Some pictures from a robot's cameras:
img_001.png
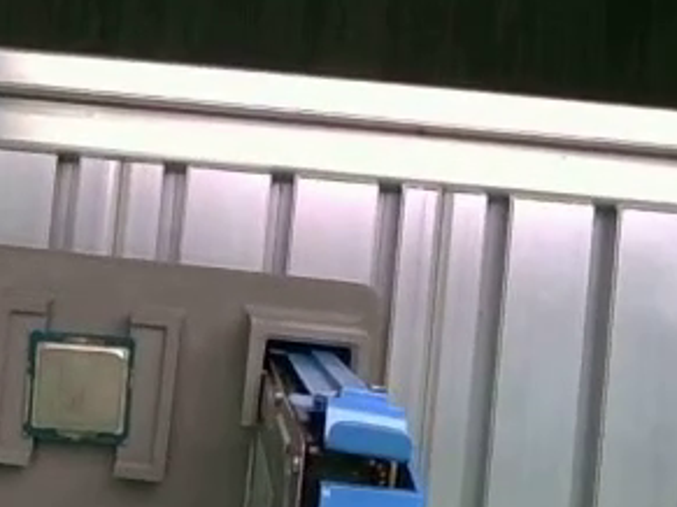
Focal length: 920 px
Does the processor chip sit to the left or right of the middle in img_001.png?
left
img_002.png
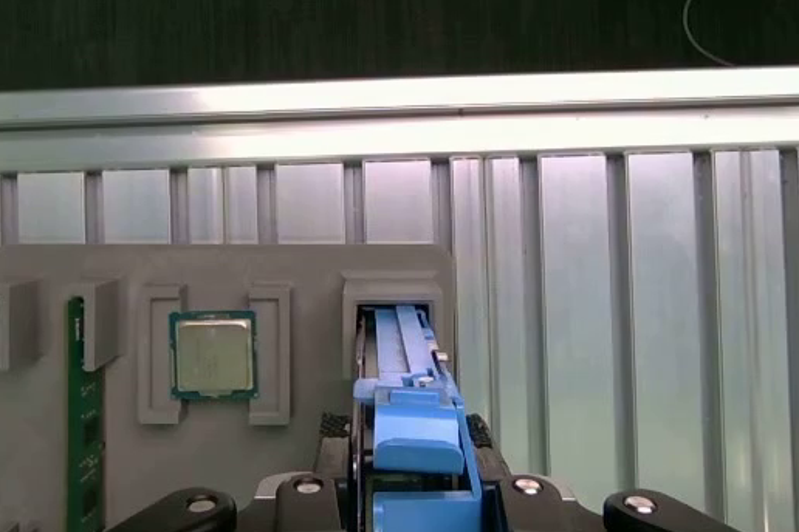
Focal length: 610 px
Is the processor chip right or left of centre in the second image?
left
